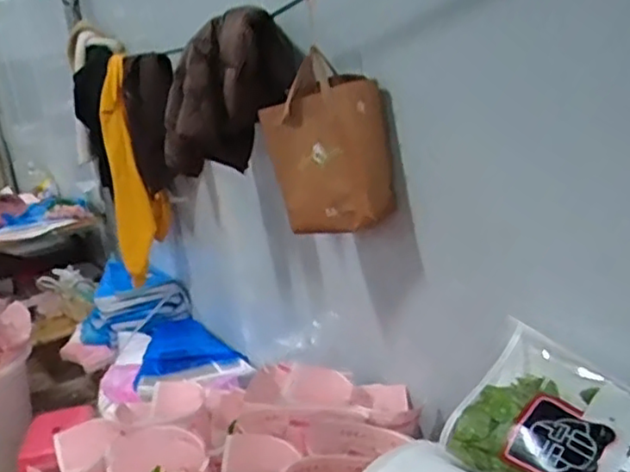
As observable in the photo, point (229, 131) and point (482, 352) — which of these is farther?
point (229, 131)

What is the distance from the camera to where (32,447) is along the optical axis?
203.2cm

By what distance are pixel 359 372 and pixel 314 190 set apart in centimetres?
53.5

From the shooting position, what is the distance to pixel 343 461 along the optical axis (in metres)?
1.131

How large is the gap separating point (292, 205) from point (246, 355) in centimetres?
88.9

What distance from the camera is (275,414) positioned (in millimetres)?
1310

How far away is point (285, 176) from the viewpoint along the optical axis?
1.283 meters

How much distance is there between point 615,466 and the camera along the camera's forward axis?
0.758 m

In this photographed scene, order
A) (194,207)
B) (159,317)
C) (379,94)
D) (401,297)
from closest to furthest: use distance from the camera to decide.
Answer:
1. (379,94)
2. (401,297)
3. (194,207)
4. (159,317)

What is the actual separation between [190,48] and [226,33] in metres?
0.117

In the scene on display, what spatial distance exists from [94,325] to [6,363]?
31.1cm

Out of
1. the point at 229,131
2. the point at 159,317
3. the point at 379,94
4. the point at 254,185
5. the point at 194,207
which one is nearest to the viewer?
the point at 379,94

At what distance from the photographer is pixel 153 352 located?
82.50 inches

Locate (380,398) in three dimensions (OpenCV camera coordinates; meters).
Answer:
(0.137, 0.339, 1.370)

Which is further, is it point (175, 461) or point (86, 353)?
point (86, 353)

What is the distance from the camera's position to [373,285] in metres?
1.359

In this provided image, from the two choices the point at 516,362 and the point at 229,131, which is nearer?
the point at 516,362

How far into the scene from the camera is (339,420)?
122.8 centimetres

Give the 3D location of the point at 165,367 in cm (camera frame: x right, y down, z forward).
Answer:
(-45.8, 40.2, 200.6)

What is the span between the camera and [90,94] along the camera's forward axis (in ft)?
7.640

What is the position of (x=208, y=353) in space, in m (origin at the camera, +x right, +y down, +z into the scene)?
(-0.335, 0.372, 2.073)

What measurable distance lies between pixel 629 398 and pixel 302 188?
26.84 inches

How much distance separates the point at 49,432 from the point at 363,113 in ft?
4.994
